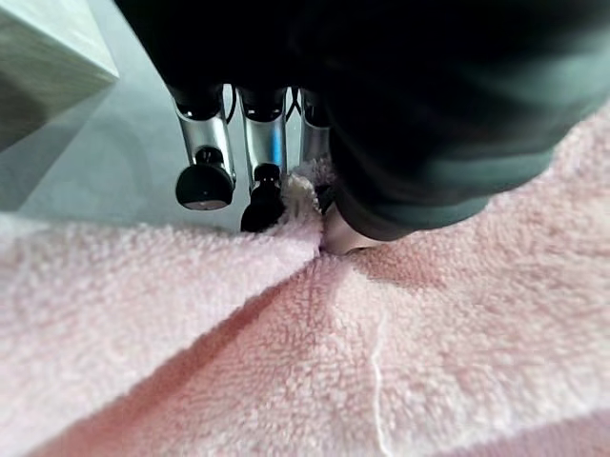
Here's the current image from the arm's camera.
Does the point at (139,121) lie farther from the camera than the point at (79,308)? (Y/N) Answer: Y
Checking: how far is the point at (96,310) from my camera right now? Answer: Roughly 0.084 metres
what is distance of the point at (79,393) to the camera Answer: Roughly 0.084 metres
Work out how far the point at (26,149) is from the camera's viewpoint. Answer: Roughly 0.171 metres
